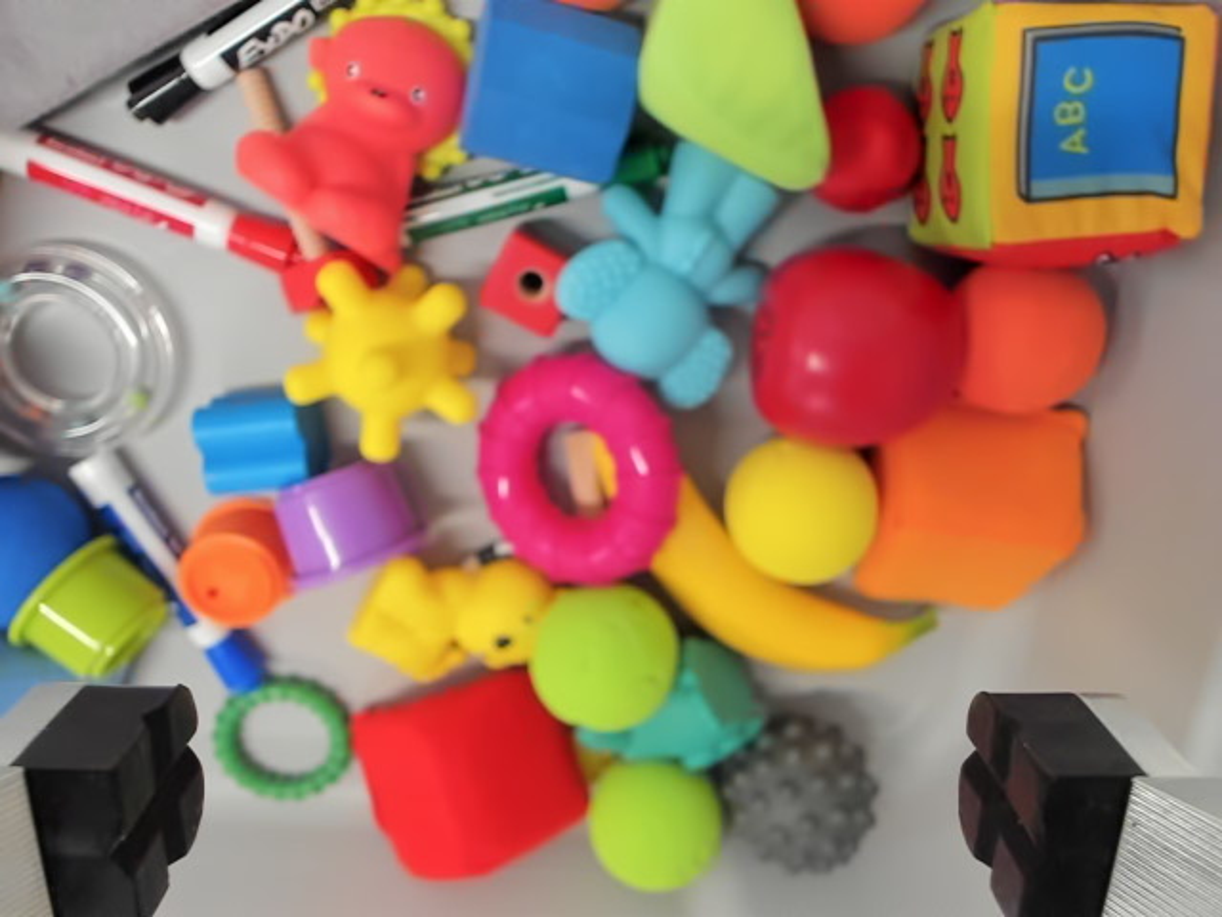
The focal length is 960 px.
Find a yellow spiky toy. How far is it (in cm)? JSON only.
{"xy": [388, 352], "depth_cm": 35.4}
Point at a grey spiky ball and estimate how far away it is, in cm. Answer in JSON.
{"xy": [802, 793], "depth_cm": 41.3}
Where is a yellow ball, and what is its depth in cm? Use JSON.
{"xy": [800, 511], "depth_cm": 37.6}
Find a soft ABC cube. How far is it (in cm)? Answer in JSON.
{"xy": [1070, 123], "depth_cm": 31.8}
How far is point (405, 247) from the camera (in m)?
0.395
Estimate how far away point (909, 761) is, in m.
0.472
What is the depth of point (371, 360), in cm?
34.8
